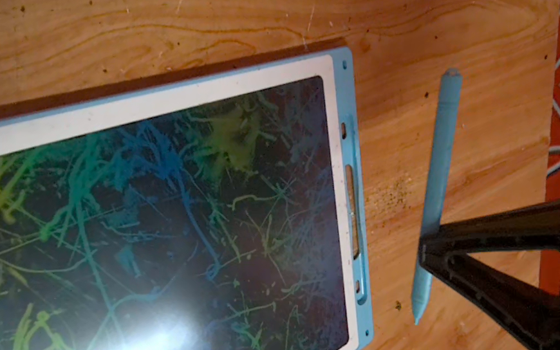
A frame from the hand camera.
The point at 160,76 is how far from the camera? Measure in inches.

7.7

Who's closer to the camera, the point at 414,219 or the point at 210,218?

point at 210,218

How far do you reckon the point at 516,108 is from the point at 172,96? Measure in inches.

13.0

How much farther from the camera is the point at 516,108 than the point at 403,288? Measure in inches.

2.9

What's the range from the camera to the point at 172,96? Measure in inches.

7.7

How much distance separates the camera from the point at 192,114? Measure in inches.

8.0

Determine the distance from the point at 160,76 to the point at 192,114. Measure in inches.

0.8

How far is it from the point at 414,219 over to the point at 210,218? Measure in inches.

7.0

